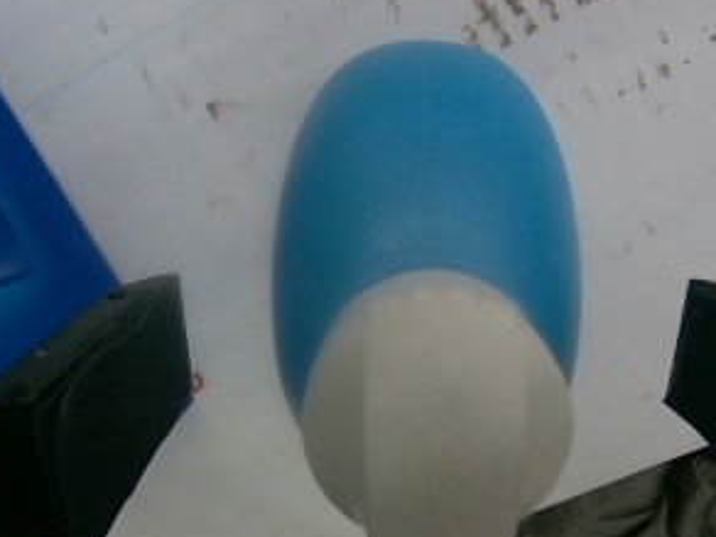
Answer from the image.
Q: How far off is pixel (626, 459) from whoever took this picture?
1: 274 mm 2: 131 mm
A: 1: 274 mm
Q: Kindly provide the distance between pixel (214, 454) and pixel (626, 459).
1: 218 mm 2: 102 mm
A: 1: 218 mm
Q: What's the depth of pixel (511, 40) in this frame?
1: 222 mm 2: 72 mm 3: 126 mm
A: 1: 222 mm
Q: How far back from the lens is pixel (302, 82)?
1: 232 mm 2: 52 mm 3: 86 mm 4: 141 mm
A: 1: 232 mm
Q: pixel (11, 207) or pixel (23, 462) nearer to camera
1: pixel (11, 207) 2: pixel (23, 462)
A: 2: pixel (23, 462)
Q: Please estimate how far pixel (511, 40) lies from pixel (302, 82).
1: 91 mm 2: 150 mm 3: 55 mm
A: 1: 91 mm
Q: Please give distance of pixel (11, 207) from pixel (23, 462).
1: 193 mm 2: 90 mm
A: 1: 193 mm
